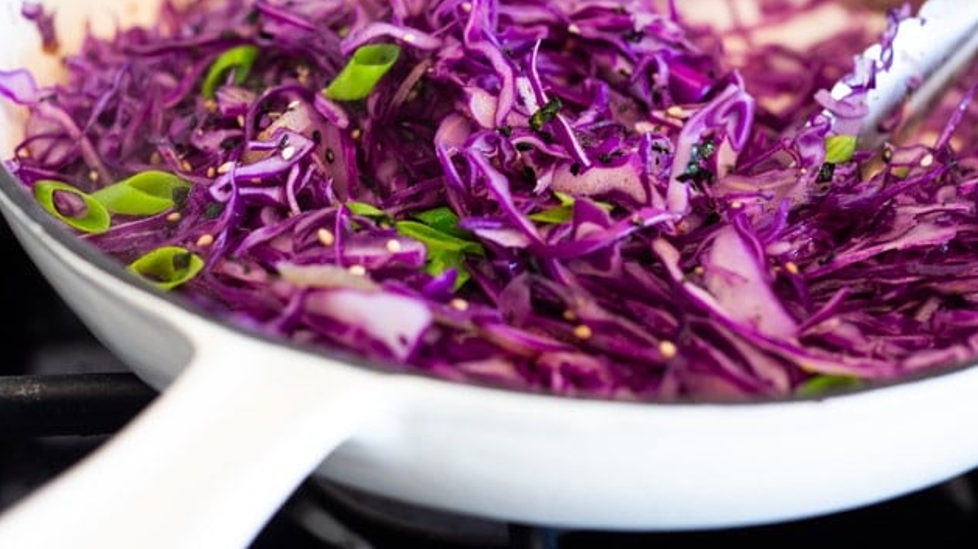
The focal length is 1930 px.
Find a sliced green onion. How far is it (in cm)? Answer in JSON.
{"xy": [143, 193], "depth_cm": 43.0}
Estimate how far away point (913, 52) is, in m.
0.471
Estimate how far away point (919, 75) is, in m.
0.475
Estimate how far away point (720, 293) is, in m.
0.388
